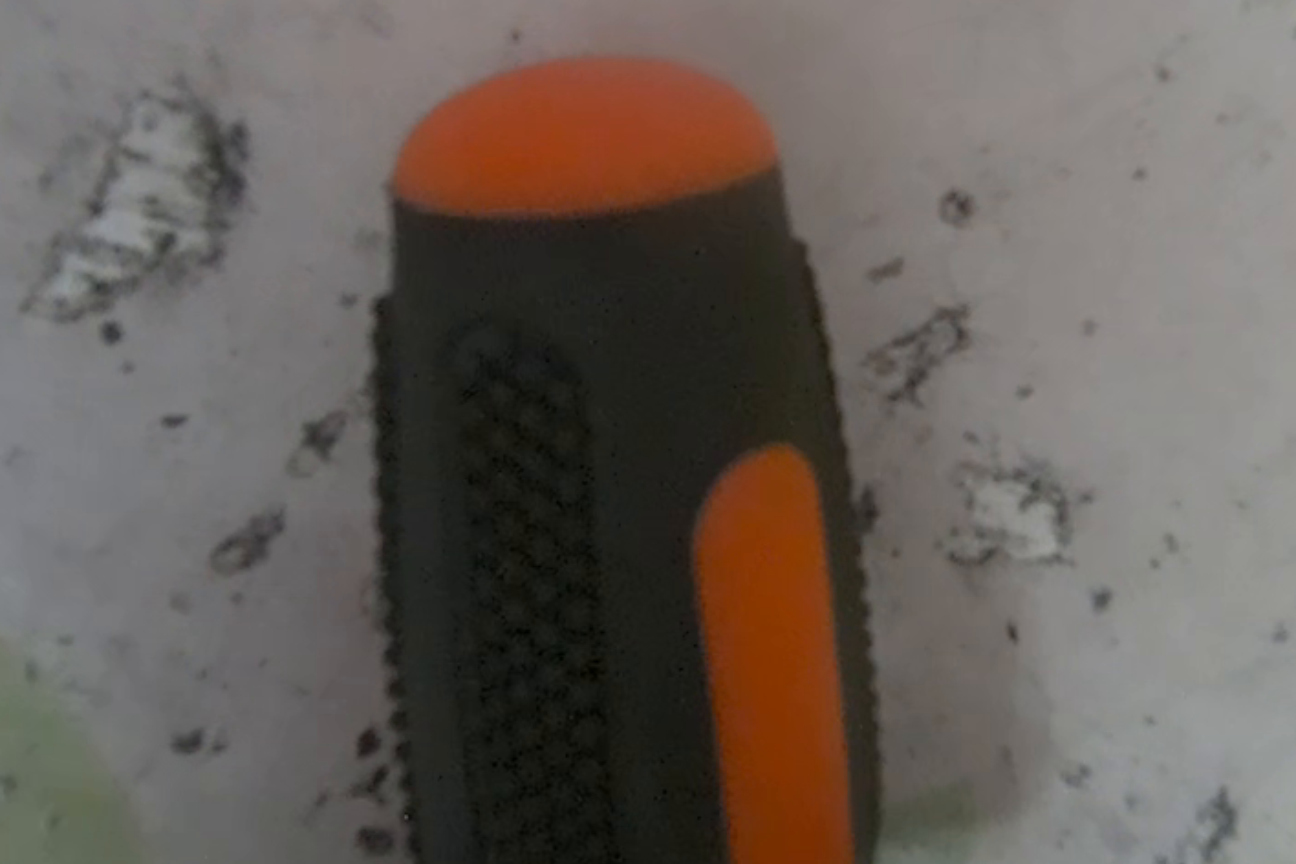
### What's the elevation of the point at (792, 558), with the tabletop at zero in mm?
26 mm

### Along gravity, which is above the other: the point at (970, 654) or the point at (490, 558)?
The point at (490, 558)

